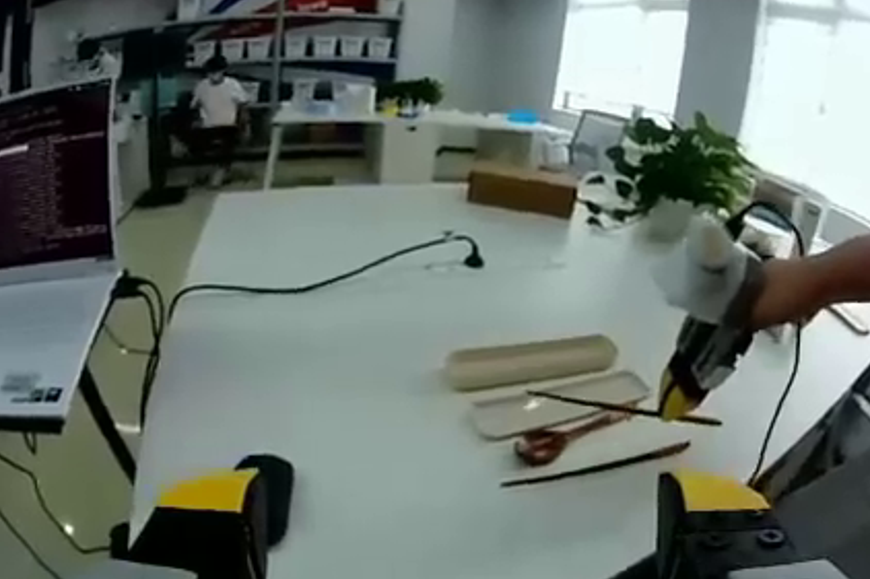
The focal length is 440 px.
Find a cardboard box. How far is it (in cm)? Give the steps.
Pixel: (502, 186)
Opposite edges: (468, 180), (576, 198)
Size in the image = √((576 - 468)² + (198 - 180)²) = 109 px
True size ≈ 30.8 cm
Distance from the camera = focal length · true size / size in the image = 440 · 30.8 / 109 = 124.3 cm
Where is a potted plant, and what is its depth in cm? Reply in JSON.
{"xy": [675, 169], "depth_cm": 110.3}
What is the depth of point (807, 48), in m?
2.012
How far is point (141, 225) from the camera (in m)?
3.004
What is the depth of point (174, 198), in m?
3.575
